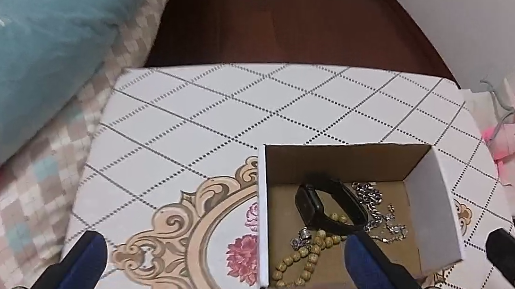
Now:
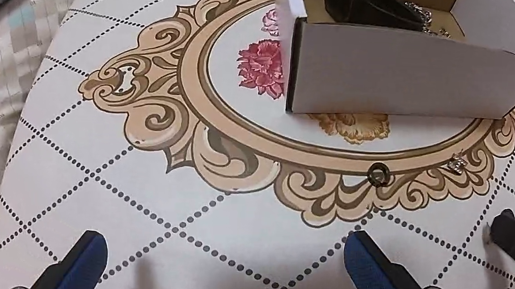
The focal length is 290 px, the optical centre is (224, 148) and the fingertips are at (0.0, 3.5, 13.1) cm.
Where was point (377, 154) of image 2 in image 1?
out of view
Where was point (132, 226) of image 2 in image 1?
out of view
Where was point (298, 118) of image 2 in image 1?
out of view
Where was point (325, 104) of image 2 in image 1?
out of view
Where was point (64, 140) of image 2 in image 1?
out of view
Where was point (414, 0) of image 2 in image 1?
[372, 179]
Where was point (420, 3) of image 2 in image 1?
[377, 180]
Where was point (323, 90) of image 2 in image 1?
[282, 285]
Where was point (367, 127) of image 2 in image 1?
out of view
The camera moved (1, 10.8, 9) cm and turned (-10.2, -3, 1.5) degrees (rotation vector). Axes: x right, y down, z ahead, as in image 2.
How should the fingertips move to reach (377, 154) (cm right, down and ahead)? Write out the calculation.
Match in image 1: out of view, so can't triangulate
Depth by eye ≈ 14.6 cm
Right of the camera ≈ 8.6 cm
Down from the camera ≈ 0.3 cm
Offset = (right, down, depth) − fingertips = (8.6, 0.3, 14.6) − (0.0, 3.5, 13.1) = (8.6, -3.2, 1.5) cm
Between the fingers? no
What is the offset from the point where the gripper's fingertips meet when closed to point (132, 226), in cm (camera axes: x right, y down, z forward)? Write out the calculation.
Match in image 1: out of view, so can't triangulate
Depth by eye ≈ 14.6 cm
Right of the camera ≈ -4.9 cm
Down from the camera ≈ 4.2 cm
Offset = (right, down, depth) − fingertips = (-4.9, 4.2, 14.6) − (0.0, 3.5, 13.1) = (-4.9, 0.7, 1.5) cm
Between the fingers? maybe
